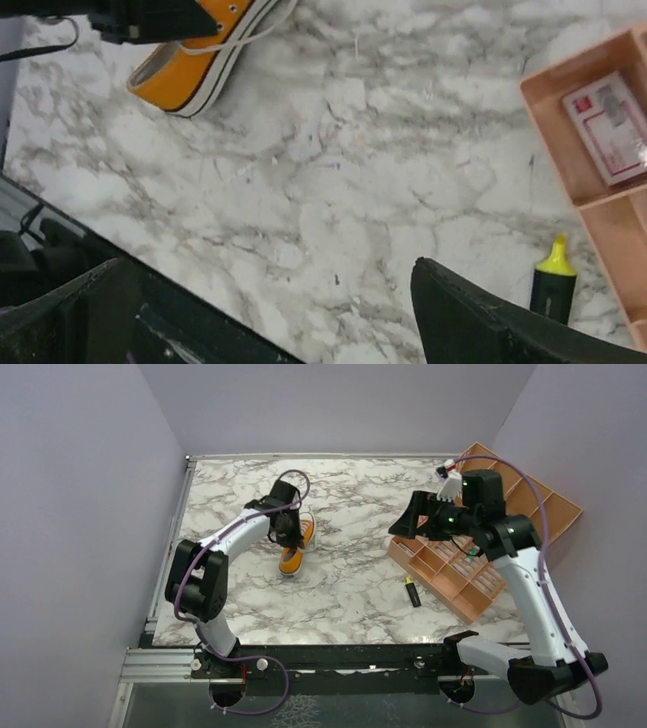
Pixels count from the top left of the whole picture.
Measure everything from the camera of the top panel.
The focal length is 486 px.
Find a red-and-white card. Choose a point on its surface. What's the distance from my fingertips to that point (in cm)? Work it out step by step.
Where the fingertips would meet: pixel (272, 266), depth ≈ 14.9 cm
Red-and-white card: pixel (613, 126), depth ≈ 32.3 cm
Ahead = object depth - fingertip depth = 32.3 - 14.9 = 17.4 cm
Right of the fingertips ≈ 22.4 cm
Down from the fingertips ≈ -7.2 cm
Total distance = √(ahead² + right² + down²) = √(17.4² + 22.4² + (-7.2)²) = 29.3 cm
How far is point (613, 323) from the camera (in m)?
0.343
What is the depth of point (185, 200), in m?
0.556
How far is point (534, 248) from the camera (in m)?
0.368
